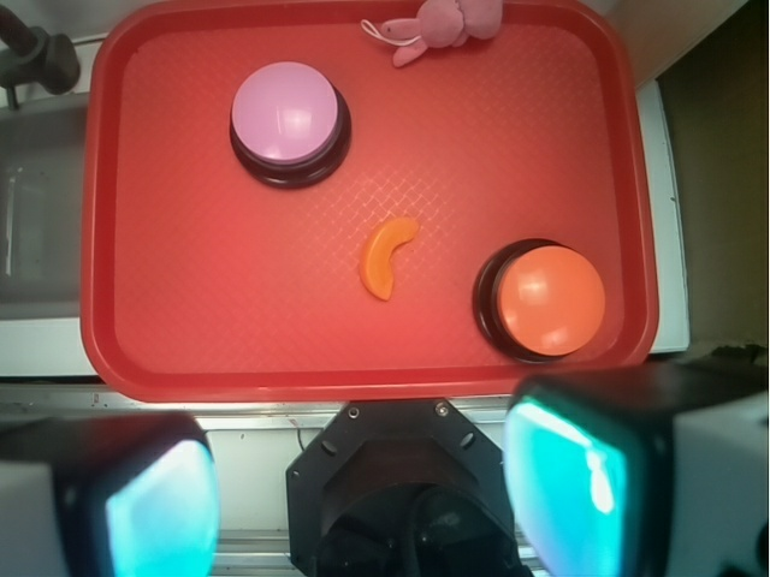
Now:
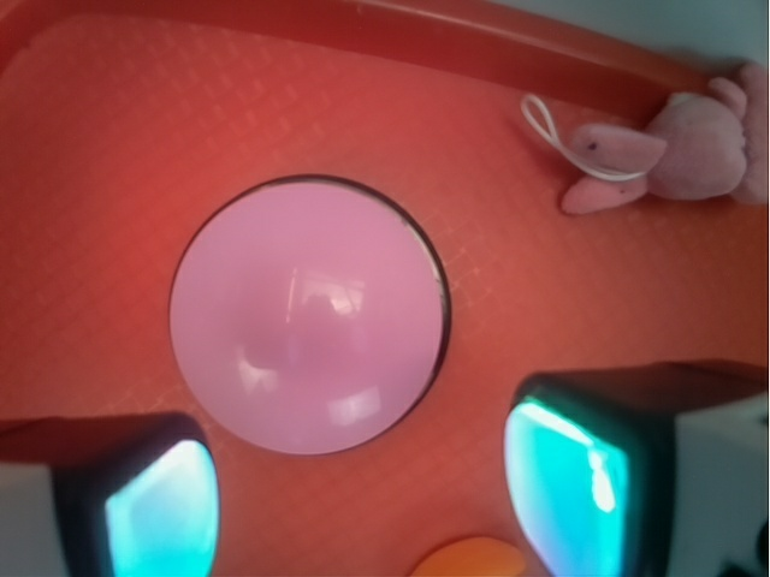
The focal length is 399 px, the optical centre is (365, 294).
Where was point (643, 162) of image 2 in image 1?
[414, 30]
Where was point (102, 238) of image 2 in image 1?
[191, 125]
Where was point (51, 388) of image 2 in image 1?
[176, 197]
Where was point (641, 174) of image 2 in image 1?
[419, 37]
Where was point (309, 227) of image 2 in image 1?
[279, 78]
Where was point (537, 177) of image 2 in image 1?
[380, 55]
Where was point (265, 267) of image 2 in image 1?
[265, 95]
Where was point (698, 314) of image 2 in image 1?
[479, 97]
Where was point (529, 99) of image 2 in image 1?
[363, 21]
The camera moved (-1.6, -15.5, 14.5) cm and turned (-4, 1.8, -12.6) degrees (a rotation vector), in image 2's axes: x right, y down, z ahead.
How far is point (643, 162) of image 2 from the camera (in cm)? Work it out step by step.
In image 1: (414, 30)
Lens distortion: too large to triangulate
Depth by eye ≈ 11.6 cm
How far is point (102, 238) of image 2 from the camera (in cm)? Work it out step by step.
In image 1: (191, 125)
Lens distortion: too large to triangulate
Depth by eye ≈ 13.2 cm
